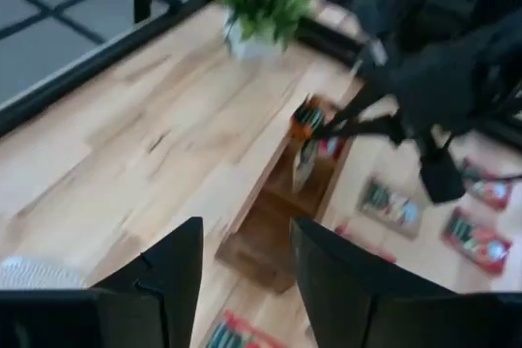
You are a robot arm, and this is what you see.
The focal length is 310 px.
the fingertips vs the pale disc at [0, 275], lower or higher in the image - Higher
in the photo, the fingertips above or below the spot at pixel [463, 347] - Above
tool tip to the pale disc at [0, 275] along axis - 14.0 centimeters
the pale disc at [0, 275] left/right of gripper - Left
